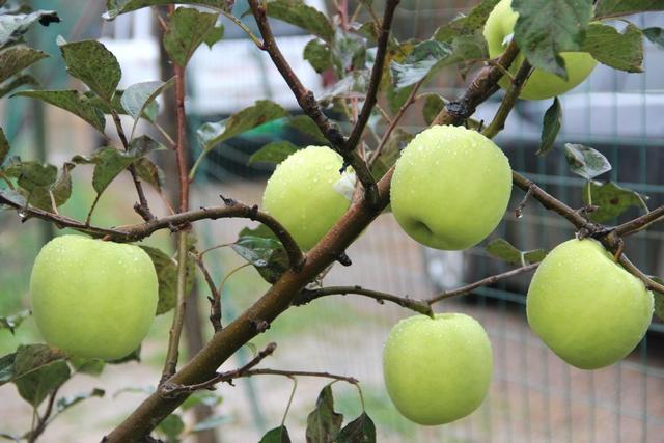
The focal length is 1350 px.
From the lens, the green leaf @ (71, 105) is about 84 cm away.
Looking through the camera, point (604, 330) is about 79 cm away.
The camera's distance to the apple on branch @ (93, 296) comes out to 80 cm.
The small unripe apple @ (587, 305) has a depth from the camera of 79 cm.
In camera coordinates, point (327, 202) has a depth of 90 cm.
